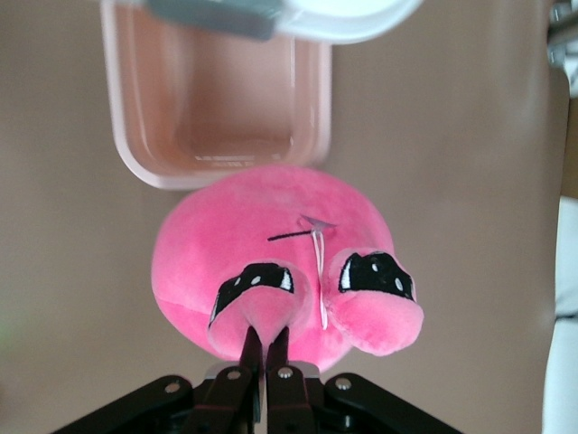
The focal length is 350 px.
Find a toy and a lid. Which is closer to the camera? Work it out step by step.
Toy: pixel (274, 248), depth: about 21.7 cm
Lid: pixel (334, 22), depth: about 33.9 cm
Depths: 21.7 < 33.9
Answer: toy
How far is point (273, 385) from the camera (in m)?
0.111
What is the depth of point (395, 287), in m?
0.178
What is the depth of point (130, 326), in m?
0.555
